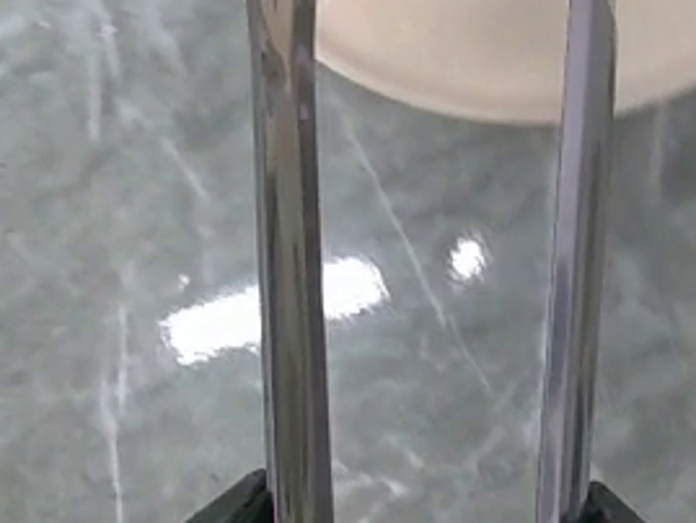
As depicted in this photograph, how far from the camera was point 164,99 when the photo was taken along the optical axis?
11.68 inches

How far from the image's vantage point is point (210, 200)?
30.4cm

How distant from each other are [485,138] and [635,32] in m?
0.051

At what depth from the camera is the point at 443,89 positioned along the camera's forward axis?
0.280 meters

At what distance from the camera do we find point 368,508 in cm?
33.0

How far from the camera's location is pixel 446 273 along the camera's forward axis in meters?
0.307

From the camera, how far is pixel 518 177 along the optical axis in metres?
0.298

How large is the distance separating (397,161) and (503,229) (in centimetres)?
3.7

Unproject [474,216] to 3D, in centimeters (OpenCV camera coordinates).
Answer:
(3.8, -1.3, 30.1)

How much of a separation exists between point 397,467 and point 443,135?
0.352 feet

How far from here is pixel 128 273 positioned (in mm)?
311

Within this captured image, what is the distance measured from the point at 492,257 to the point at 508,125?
39 mm

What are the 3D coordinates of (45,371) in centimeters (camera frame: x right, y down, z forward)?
(-9.2, 3.4, 32.1)

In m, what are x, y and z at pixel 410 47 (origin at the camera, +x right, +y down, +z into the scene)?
(0.017, -0.057, 0.280)

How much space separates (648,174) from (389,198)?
7.7cm

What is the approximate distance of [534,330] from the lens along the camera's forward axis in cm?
31.1

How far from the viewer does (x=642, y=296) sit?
1.003 feet
